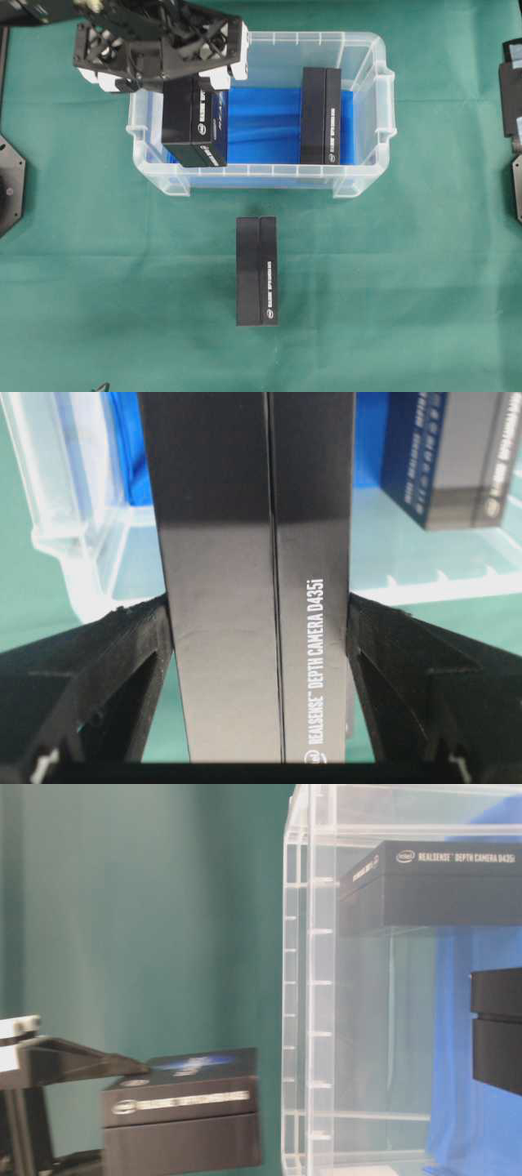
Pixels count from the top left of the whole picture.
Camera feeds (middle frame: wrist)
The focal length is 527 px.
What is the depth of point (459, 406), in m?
0.30
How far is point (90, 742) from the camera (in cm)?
12.5
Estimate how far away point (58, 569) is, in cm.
42.7
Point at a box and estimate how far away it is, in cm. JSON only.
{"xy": [254, 555], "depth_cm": 14.5}
